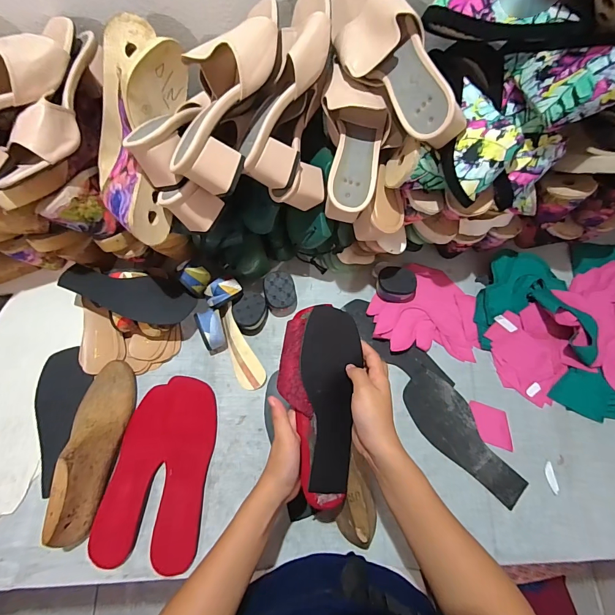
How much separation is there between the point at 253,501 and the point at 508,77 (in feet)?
1.947

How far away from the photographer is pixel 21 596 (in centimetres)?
111.1

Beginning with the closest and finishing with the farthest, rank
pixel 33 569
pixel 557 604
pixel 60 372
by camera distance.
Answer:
1. pixel 33 569
2. pixel 60 372
3. pixel 557 604

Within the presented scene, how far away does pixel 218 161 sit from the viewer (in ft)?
1.271

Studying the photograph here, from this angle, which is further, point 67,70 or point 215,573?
point 67,70

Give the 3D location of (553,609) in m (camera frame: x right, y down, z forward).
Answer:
(0.722, 0.887, 1.046)

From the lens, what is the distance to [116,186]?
44.2 cm

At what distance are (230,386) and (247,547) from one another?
0.238 meters

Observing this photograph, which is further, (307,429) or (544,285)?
(544,285)

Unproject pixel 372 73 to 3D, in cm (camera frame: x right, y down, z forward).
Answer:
(8.0, -28.9, 44.1)

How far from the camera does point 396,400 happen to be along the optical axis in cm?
55.0

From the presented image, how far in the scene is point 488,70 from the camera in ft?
1.531

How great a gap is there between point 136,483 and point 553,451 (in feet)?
1.965

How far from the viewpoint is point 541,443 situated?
52.3 centimetres

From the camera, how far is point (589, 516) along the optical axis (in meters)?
0.493

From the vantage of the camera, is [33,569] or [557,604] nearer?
[33,569]

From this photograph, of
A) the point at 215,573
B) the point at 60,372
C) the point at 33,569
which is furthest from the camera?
the point at 60,372

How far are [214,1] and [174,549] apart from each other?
0.719 m

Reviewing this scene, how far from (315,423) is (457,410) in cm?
25.5

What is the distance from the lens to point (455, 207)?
1.542 ft

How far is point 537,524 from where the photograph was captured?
1.603ft

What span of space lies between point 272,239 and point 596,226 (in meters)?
0.506

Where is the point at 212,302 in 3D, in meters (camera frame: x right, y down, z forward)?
(-0.151, -0.007, 0.566)
